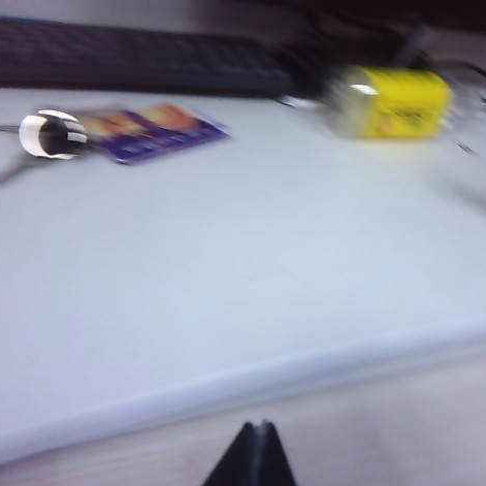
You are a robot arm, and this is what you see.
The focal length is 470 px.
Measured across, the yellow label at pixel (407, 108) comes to 6 cm.
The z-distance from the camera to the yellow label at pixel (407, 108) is 43 cm.
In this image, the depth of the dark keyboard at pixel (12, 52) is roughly 38 cm.
